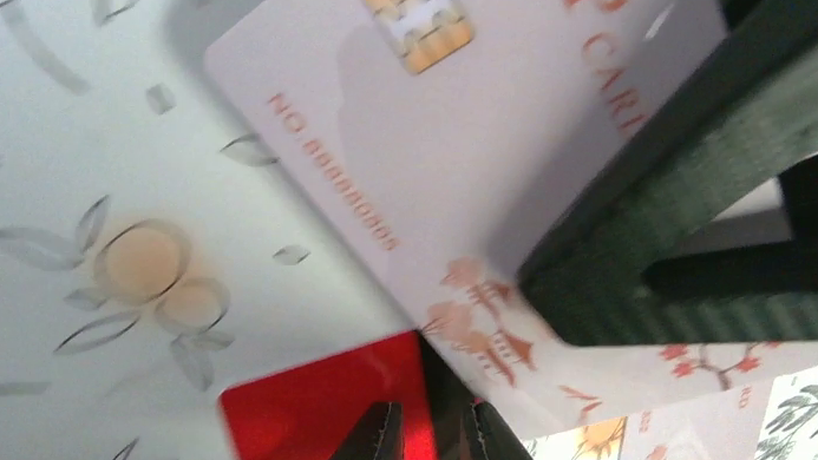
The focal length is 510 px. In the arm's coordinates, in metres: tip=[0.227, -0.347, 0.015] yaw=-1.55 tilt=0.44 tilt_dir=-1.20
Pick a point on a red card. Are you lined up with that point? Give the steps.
Red card: pixel (311, 424)
Going straight down, the gripper lands at: (419, 408)
Offset right in the image ~ -0.021 m
Offset up in the image ~ 0.001 m
Image right, in the arm's axes = (cos(yaw), sin(yaw)) = (cos(-1.55), sin(-1.55)) = (0.021, -1.000)
Image up, in the arm's axes = (-sin(yaw), cos(yaw)) = (1.000, 0.021)
Move = offset right * image right + offset up * image up = -0.021 * (0.021, -1.000) + 0.001 * (1.000, 0.021) = (0.001, 0.021) m
New position = tip + move = (0.227, -0.347) + (0.001, 0.021) = (0.228, -0.326) m
Distance to move = sqrt(0.001**2 + 0.021**2) = 0.021 m
Lined up (within 0.02 m)? 0.021 >= 0.02, so no
